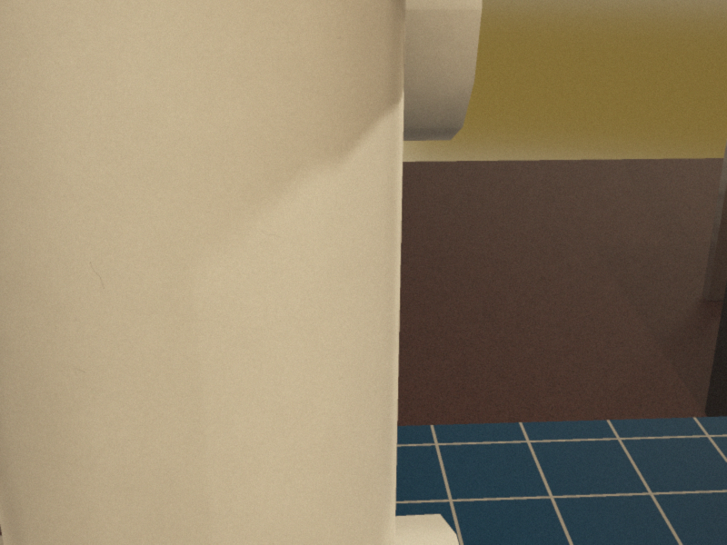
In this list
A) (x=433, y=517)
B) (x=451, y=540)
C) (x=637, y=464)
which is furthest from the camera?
(x=637, y=464)

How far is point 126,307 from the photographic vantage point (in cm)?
13.5

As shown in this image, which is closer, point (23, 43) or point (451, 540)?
point (23, 43)

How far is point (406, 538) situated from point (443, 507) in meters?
0.25

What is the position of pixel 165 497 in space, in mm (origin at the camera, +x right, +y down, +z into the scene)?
(-31, 35, 147)

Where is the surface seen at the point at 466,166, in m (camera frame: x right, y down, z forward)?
(0.497, -0.510, 4.491)

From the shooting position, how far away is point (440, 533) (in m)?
0.21

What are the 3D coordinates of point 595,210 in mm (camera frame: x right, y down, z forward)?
(969, -260, 3888)

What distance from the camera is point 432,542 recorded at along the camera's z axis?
21.0cm

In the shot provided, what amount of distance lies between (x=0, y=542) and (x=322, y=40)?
0.500 ft

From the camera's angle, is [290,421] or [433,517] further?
[433,517]

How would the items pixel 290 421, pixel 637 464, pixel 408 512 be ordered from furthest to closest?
1. pixel 637 464
2. pixel 408 512
3. pixel 290 421

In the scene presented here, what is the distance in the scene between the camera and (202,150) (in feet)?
0.42

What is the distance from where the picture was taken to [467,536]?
1.420 feet

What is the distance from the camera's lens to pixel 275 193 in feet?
0.44

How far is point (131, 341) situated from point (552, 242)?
136.56 inches

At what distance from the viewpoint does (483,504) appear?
455mm

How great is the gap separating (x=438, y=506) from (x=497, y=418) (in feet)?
6.34

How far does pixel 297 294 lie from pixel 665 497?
0.37 metres

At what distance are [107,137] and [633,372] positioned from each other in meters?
2.59

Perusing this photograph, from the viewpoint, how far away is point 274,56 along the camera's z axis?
128 millimetres

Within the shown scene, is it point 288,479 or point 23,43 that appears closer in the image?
point 23,43

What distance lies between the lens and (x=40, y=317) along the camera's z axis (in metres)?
0.14
